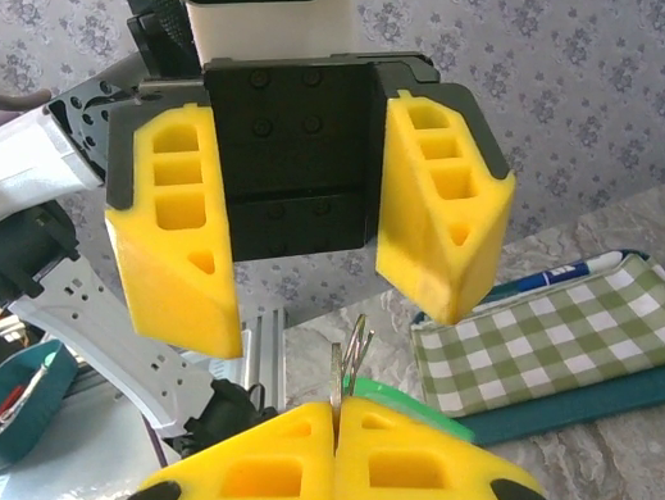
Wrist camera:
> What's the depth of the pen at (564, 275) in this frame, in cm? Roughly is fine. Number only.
64
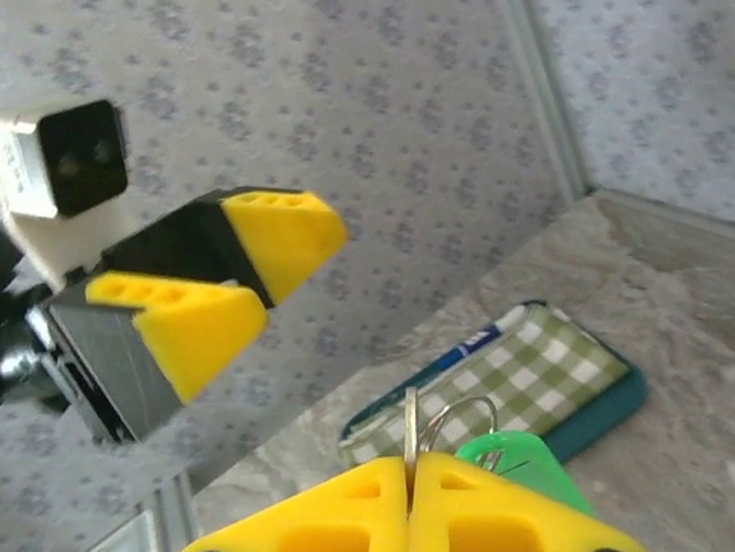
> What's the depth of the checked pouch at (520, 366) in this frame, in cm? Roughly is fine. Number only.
67
